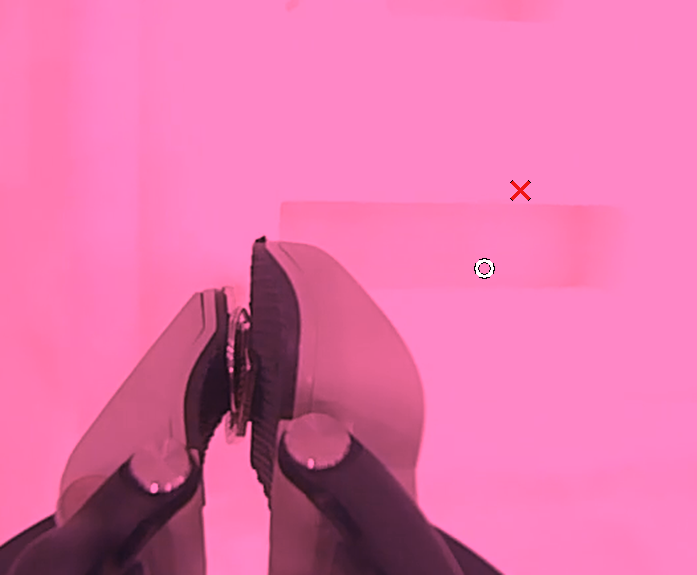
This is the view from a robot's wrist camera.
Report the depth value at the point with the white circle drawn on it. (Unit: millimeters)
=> 214
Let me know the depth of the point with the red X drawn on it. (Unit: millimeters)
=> 201
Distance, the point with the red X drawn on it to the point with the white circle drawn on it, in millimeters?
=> 28
